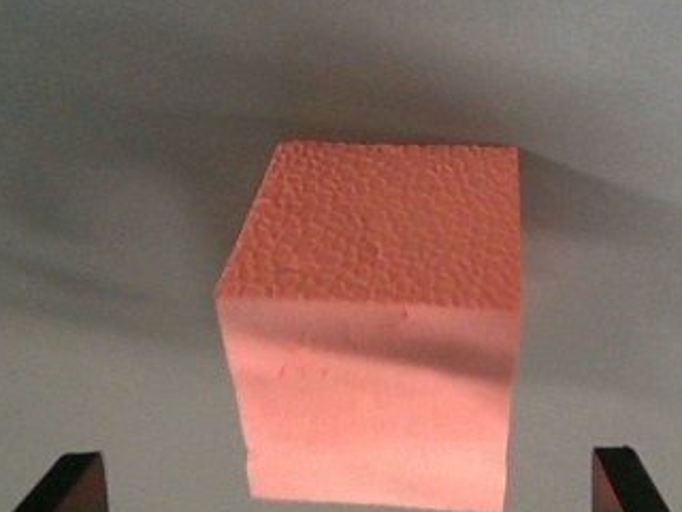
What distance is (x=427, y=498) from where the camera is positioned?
191 millimetres

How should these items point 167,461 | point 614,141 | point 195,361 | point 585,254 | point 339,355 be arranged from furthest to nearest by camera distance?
1. point 167,461
2. point 195,361
3. point 585,254
4. point 614,141
5. point 339,355

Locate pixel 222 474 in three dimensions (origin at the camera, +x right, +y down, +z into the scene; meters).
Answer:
(-0.042, 0.077, 0.310)

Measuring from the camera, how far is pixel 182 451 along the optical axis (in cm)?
30.5

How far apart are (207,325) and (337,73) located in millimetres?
99

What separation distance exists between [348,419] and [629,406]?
0.381 feet

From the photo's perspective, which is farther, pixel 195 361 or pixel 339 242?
pixel 195 361

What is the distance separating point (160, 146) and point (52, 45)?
0.037 meters

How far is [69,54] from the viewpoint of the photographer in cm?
21.2

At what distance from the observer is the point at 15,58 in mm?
216

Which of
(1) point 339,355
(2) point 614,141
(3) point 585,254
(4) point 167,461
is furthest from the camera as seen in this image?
(4) point 167,461

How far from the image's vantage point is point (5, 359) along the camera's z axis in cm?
29.0

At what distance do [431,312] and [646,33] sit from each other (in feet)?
0.277

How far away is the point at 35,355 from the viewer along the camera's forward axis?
0.287 m

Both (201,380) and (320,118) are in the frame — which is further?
(201,380)

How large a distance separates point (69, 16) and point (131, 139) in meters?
0.036

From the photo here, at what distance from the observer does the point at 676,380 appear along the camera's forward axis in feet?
0.807

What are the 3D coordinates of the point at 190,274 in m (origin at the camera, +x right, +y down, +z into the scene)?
(-0.044, 0.005, 0.252)

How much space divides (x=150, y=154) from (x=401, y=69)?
75mm

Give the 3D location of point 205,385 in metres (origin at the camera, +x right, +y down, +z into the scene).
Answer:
(-0.044, 0.042, 0.281)

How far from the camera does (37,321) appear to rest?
0.907ft

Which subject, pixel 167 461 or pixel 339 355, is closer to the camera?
pixel 339 355

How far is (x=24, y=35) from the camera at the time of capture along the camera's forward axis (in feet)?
0.693
